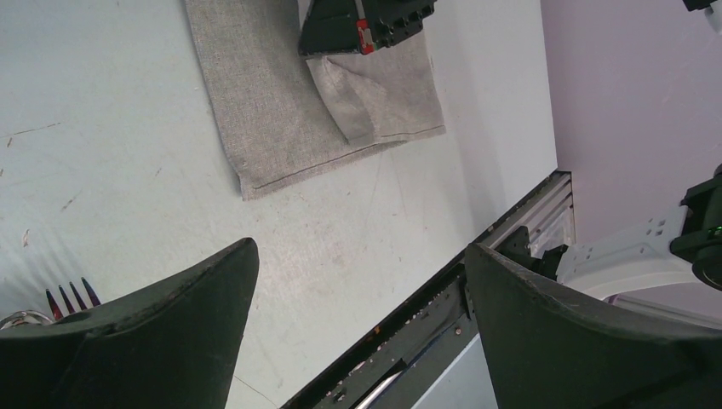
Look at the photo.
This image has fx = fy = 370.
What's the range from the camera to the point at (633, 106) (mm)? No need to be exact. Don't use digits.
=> six hundred thirty-eight millimetres
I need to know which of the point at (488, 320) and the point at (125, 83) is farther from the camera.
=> the point at (125, 83)
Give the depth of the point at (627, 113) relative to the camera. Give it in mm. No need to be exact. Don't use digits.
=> six hundred fifty millimetres
